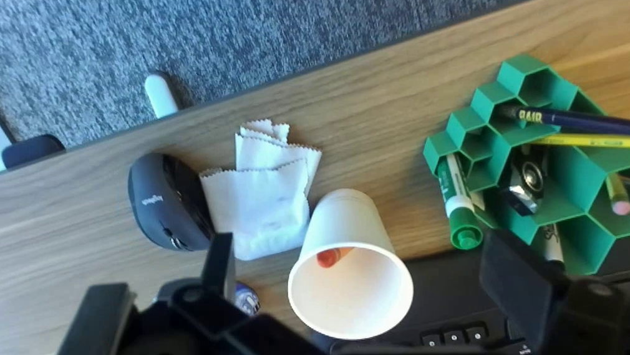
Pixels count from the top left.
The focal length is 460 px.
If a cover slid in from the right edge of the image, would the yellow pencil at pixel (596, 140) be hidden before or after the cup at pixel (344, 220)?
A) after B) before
B
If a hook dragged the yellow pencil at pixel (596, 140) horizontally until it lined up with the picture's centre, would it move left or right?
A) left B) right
A
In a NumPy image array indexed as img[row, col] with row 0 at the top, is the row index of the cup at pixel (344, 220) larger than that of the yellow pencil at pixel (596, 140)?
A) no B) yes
B
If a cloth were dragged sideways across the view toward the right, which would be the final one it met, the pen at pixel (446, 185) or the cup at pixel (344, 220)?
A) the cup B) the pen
B
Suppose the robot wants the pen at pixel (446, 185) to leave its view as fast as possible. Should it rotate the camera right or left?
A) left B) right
A
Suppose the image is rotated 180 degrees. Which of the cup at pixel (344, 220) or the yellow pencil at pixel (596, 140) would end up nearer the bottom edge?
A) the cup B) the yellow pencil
B
